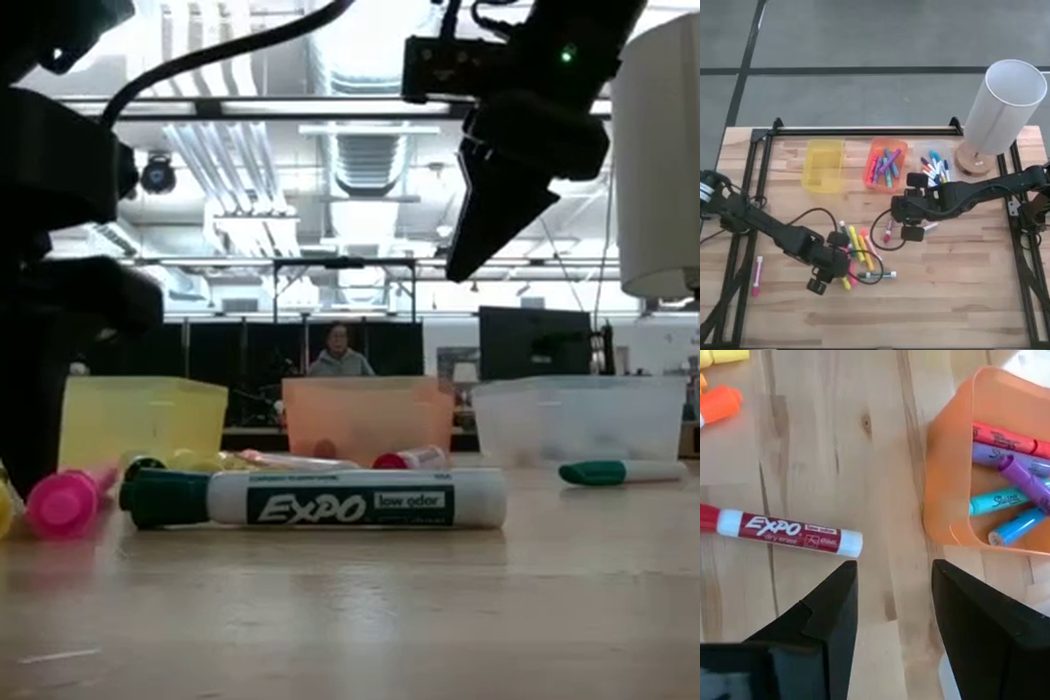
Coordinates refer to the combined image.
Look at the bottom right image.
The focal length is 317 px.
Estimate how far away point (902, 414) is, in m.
0.265
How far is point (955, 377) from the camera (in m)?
0.290
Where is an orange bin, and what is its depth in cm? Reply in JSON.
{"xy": [951, 496], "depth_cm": 21.5}
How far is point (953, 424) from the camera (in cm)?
22.8
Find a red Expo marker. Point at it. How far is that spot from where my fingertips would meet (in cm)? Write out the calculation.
Where the fingertips would meet: pixel (902, 576), depth ≈ 10.9 cm
Red Expo marker: pixel (767, 530), depth ≈ 19.7 cm
Ahead = object depth - fingertip depth = 19.7 - 10.9 = 8.8 cm
Right of the fingertips ≈ -7.6 cm
Down from the fingertips ≈ -1.4 cm
Total distance = √(ahead² + right² + down²) = √(8.8² + (-7.6)² + (-1.4)²) = 11.7 cm
